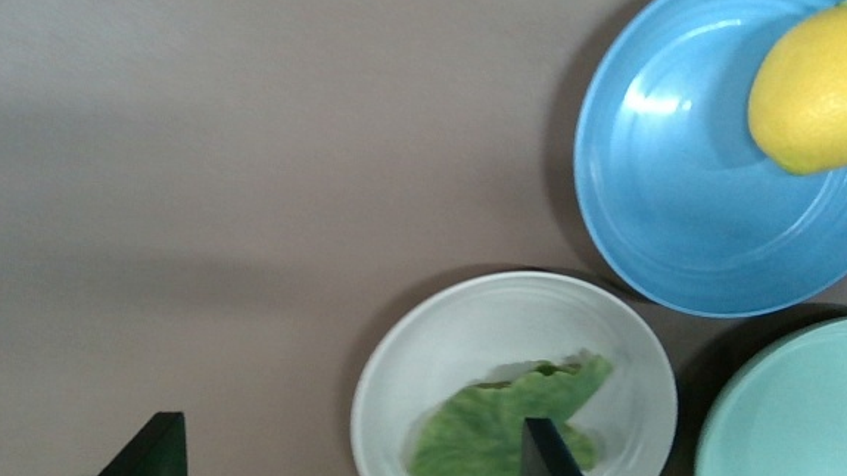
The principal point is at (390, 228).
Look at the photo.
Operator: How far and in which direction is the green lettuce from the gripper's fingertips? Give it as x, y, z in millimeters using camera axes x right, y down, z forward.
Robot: [59, 84, 199]
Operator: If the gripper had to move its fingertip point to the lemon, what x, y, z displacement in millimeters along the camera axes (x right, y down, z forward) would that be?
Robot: [208, -126, 107]
